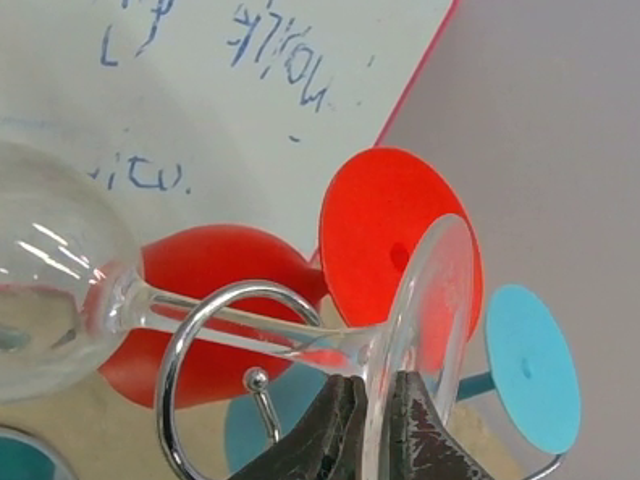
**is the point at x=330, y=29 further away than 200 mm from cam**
Yes

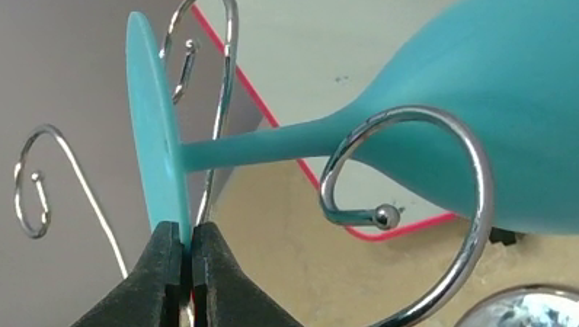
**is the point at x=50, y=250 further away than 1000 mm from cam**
No

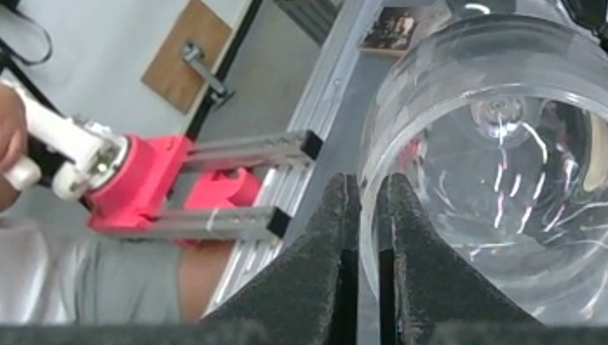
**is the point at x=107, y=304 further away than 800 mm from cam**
Yes

